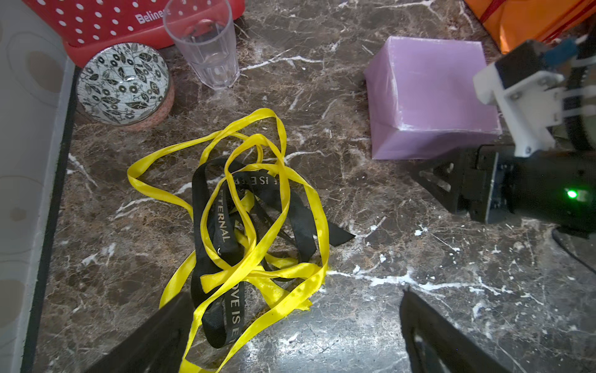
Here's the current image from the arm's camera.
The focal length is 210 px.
* **estimated depth of the patterned bowl @ 124,84:** 0.31 m.
* **straight-line distance the black lettered ribbon @ 222,226 to the patterned bowl @ 124,84:** 0.25 m.
* **lens-to-black lettered ribbon @ 222,226 distance:** 0.26 m.
* **sensor-to-point 539,102 distance:** 0.18 m.
* **real distance point 105,21 to point 438,127:** 0.45 m.
* **sensor-to-point 340,318 distance:** 0.27 m.
* **measured depth of point 438,127:** 0.25 m.
* **point 464,207 or point 105,21 in front:** Point 464,207.
